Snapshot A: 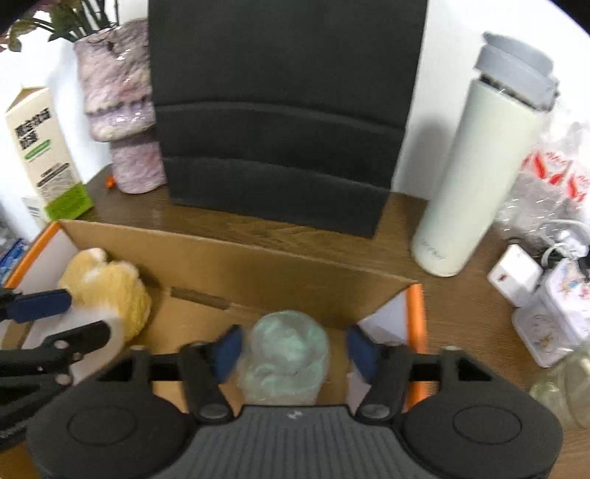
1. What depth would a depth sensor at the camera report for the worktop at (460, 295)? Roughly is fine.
Approximately 242 mm.
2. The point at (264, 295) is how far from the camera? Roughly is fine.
The point at (264, 295) sits about 206 mm away.
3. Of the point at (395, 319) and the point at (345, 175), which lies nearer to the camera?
It looks like the point at (395, 319) is nearer.
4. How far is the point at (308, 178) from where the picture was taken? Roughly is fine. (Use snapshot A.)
I'd say 258 mm.
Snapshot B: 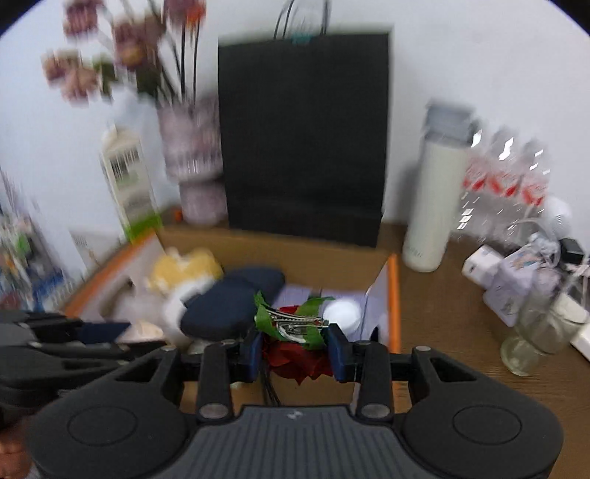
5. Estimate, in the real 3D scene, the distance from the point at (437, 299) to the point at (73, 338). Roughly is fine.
My estimate is 401 mm.
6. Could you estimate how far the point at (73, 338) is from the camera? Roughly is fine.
The camera is 158 mm from the point at (73, 338).
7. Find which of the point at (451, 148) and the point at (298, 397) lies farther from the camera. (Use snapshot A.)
The point at (451, 148) is more distant.
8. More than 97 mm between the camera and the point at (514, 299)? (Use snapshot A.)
Yes
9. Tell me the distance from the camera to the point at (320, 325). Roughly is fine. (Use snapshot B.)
I'd estimate 138 mm.
